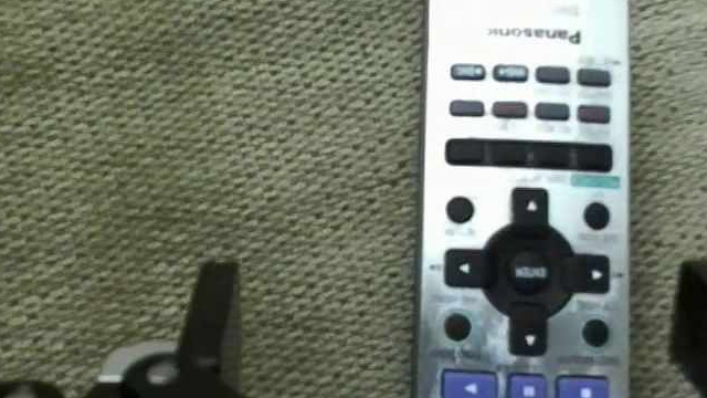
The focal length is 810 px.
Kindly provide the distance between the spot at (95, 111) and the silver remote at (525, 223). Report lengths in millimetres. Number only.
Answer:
114
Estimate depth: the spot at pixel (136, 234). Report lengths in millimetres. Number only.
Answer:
205
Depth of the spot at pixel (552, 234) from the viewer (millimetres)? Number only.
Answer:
193
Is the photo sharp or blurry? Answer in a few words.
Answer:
Somewhat blurry
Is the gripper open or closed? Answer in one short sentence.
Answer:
The gripper is open, with its dark fingers spread apart.
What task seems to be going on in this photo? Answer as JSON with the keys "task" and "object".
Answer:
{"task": "probably picking up or putting down", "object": "remote control"}
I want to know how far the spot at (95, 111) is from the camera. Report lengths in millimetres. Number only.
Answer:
212
